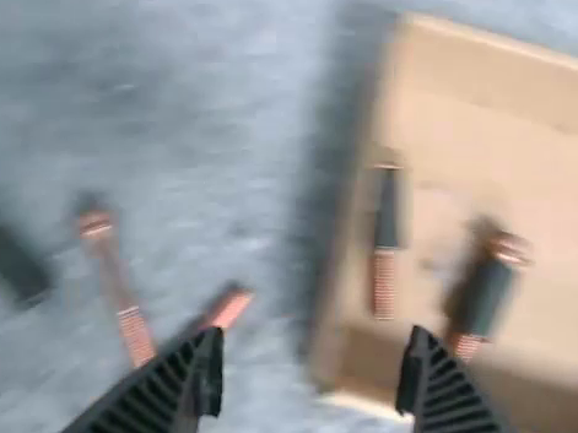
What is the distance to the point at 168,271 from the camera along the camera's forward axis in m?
0.239

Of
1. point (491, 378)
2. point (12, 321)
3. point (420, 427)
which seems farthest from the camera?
point (491, 378)

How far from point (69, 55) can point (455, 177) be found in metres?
0.183

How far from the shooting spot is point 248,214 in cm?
24.7

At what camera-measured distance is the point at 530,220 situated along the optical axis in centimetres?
26.1

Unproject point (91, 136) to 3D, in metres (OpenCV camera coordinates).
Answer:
(-0.087, -0.035, 0.243)

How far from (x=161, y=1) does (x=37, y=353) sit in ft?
0.540

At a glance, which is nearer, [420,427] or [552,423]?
[420,427]

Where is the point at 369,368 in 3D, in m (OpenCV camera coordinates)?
(0.036, 0.067, 0.242)

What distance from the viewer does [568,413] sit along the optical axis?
24.9cm

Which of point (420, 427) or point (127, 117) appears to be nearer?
point (420, 427)

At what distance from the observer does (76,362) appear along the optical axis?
22.9 cm

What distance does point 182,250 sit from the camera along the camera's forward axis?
0.790 feet

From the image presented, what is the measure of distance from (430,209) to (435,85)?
0.057 metres

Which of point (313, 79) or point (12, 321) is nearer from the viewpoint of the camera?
point (12, 321)

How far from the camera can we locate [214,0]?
0.258 meters

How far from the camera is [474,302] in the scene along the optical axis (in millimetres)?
239

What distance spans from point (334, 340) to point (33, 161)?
5.90 inches

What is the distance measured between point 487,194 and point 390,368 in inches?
3.62

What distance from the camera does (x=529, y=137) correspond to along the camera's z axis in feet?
0.874

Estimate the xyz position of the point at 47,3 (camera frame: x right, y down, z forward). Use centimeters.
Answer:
(-10.8, -9.5, 24.8)

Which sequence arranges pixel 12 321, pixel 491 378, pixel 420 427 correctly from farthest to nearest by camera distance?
pixel 491 378, pixel 12 321, pixel 420 427

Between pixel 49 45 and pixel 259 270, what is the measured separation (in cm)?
13.6
